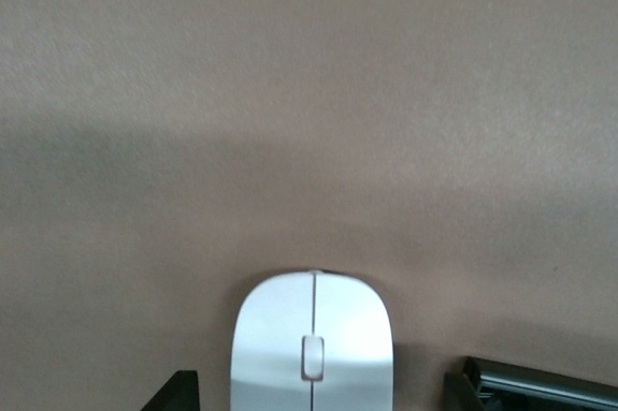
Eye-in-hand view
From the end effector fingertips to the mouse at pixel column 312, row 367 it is 0.03 m.
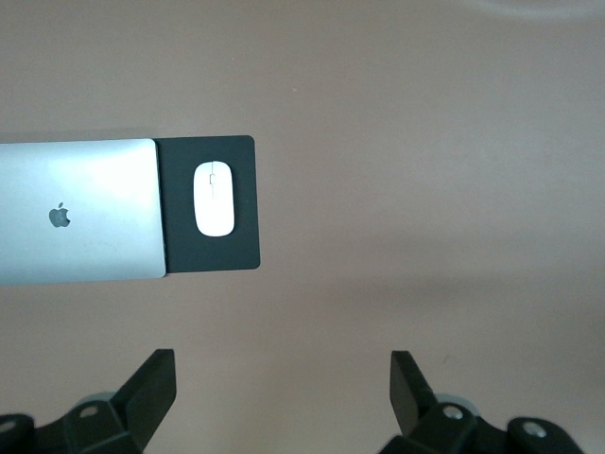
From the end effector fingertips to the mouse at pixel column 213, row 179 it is 0.43 m.
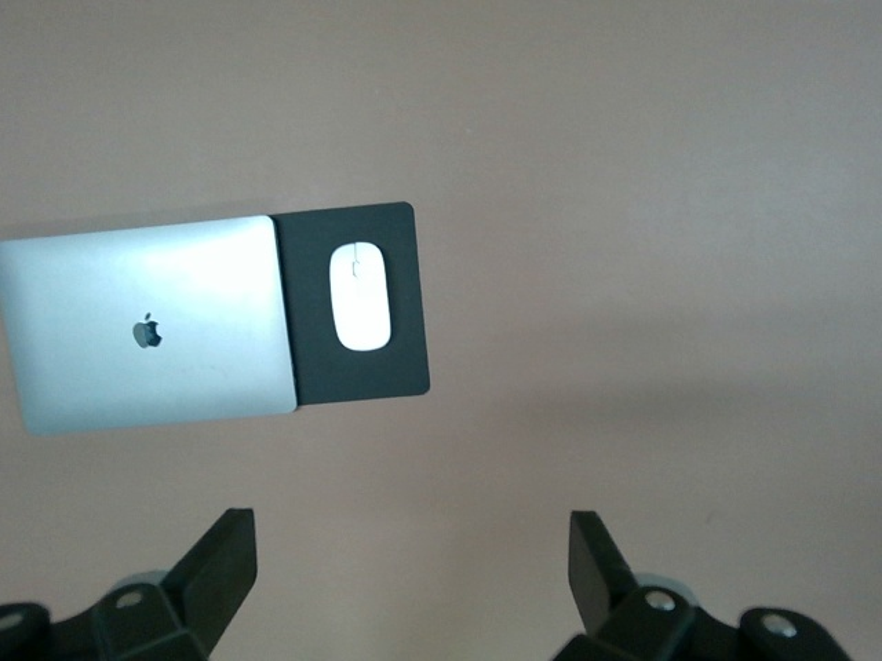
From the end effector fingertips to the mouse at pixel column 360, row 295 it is 0.42 m.
